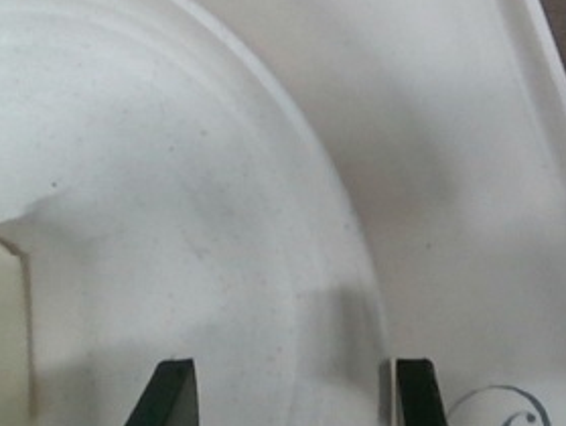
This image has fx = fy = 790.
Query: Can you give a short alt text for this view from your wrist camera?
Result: A close-up from above of a whitish dish-like surface with a curved rim, with two dark gripper tips at the bottom edge.
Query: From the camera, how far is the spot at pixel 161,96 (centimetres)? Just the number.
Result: 18.6
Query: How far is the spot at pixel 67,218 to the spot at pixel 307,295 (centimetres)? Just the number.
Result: 6.4
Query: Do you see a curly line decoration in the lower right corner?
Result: Yes, a dark swirl.
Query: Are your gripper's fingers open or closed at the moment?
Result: They are open, with a clear gap between them.
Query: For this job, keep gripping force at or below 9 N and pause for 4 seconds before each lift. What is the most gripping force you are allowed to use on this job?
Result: I may use at most 9 N of gripping force.
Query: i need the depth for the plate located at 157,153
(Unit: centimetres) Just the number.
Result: 19.3
